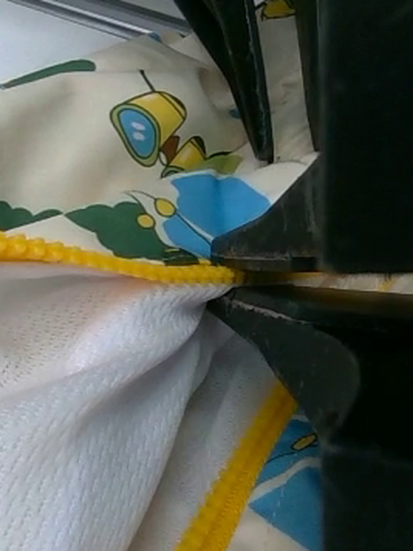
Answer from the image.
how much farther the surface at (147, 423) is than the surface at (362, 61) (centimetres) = 9.4
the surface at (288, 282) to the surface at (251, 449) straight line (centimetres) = 3.9
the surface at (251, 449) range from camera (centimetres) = 14.3
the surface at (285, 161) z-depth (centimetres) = 18.3
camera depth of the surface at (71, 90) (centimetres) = 16.6
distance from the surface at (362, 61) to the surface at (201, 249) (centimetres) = 11.1
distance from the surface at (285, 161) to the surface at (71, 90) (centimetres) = 6.6
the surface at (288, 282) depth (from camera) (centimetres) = 13.9
